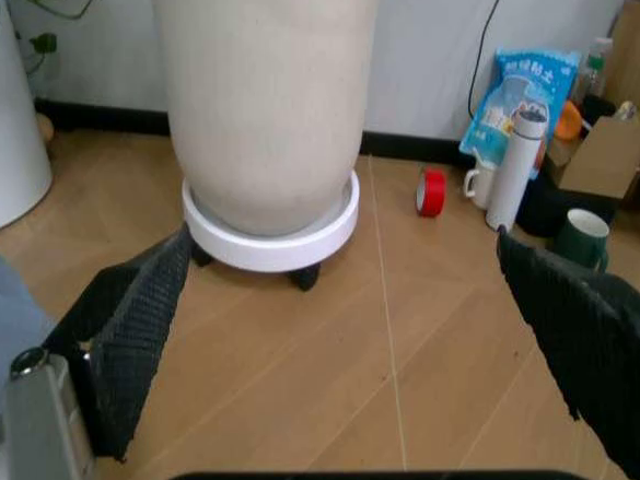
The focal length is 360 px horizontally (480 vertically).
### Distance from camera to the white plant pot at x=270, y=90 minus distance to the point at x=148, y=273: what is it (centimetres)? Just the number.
44.0

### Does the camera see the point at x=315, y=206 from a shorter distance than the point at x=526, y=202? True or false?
True

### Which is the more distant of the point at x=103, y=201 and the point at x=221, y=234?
point at x=103, y=201

